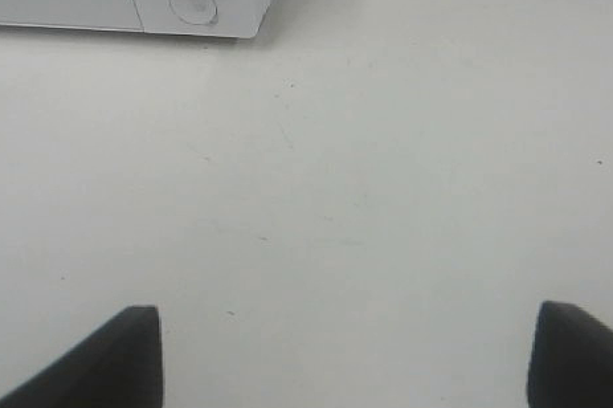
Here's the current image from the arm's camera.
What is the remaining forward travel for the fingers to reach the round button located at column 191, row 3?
About 421 mm, forward only.
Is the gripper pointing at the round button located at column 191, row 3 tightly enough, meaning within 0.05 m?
No.
